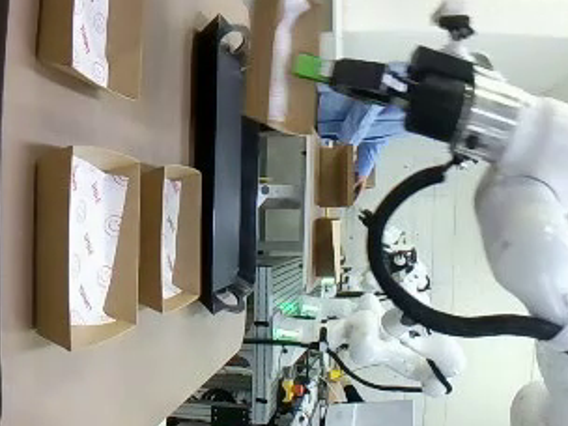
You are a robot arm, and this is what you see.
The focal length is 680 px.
Quick one: depth of point (269, 404), in m?
approx. 2.486 m
Which would the camera see as farther away: point (90, 45) or point (537, 146)?
point (537, 146)
Looking at this photo, what's the depth of point (180, 174), in m?
approx. 0.715 m
Find the distance between point (167, 0) and the camera. In m, please.
approx. 0.717 m
camera to point (42, 318) distance pls
In m, please.
approx. 0.451 m
